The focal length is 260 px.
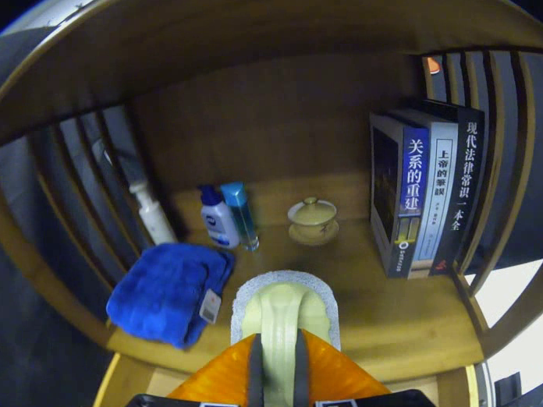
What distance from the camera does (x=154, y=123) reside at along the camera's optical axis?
1.543 ft

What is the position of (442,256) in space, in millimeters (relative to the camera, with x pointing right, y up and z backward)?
(243, -79, -296)

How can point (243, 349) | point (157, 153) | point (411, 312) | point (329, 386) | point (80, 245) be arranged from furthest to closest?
point (157, 153) → point (80, 245) → point (411, 312) → point (243, 349) → point (329, 386)

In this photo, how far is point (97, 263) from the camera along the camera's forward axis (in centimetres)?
32.7

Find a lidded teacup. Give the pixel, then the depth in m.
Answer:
(313, 217), 0.428 m

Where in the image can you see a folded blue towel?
[167,295]

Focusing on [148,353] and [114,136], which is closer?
[148,353]

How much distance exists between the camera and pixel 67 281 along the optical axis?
2.353 ft

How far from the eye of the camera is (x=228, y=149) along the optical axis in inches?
19.03

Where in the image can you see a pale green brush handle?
(280, 341)

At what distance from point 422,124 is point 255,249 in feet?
1.222

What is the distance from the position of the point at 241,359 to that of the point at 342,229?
42.1 cm

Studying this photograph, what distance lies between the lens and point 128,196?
1.405 ft

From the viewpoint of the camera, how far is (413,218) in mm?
279

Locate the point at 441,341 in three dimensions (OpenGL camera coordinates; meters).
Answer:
(0.208, -0.184, -0.212)

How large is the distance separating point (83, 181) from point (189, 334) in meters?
0.314

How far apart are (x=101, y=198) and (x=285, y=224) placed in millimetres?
374

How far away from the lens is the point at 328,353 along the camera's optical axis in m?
0.097

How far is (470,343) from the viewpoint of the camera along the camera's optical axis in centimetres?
19.1

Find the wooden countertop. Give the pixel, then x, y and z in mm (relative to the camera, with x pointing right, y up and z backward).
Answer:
[395, 318], at (161, -165, -268)

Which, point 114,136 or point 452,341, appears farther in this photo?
point 114,136
